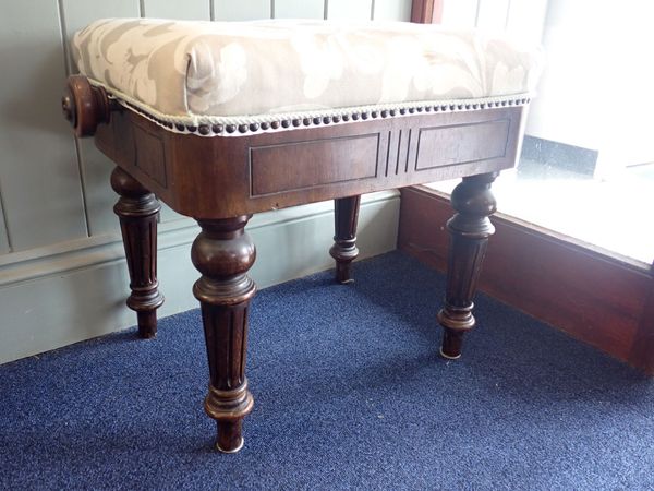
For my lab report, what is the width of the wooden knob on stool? 0.078 m
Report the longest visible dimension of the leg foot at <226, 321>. 0.298 m
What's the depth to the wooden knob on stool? 1.129 m
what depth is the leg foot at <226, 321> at 1.127 m
